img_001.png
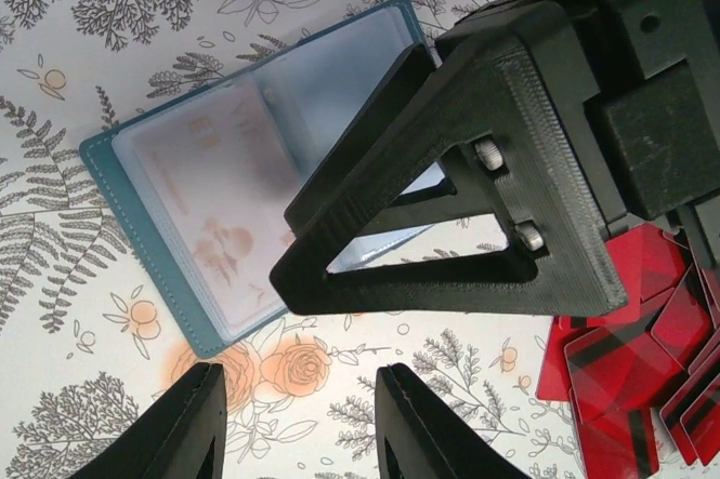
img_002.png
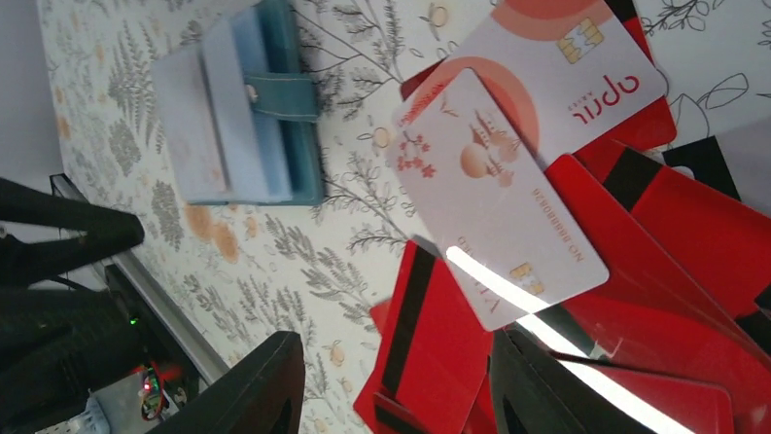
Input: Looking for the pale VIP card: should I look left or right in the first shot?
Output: Left
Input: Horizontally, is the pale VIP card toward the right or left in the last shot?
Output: Right
